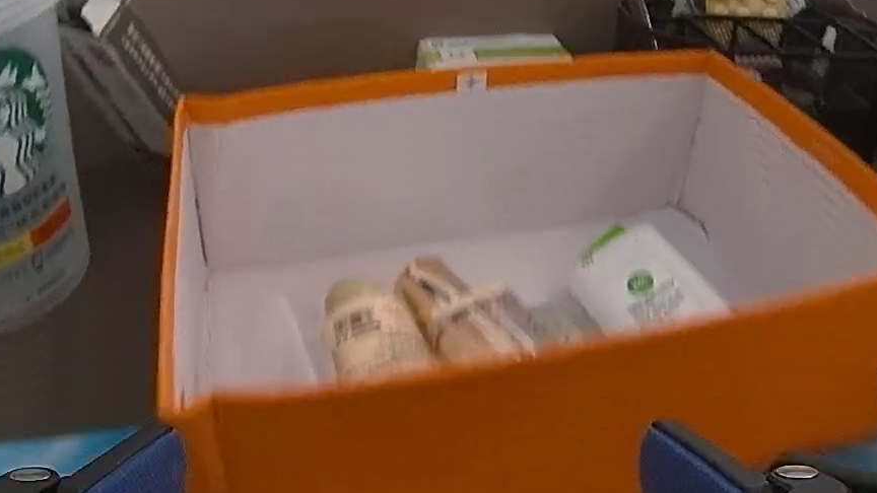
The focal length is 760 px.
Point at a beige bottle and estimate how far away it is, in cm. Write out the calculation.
Location: (374, 324)
Edge pixels: (324, 341), (413, 317)
Span in the image = sqrt((413 - 324)**2 + (341 - 317)**2) = 92 px
Real span ~ 3.8 cm
Distance = focal length * real span / span in the image = 760 * 3.8 / 92 = 31.4 cm
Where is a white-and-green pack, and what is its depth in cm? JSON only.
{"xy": [648, 278], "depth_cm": 34.4}
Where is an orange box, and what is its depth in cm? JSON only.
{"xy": [516, 461], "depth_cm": 22.4}
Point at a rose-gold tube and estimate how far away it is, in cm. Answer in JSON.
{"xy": [460, 308], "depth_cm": 31.5}
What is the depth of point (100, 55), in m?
0.363
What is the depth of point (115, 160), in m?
0.492
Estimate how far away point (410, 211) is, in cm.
40.4
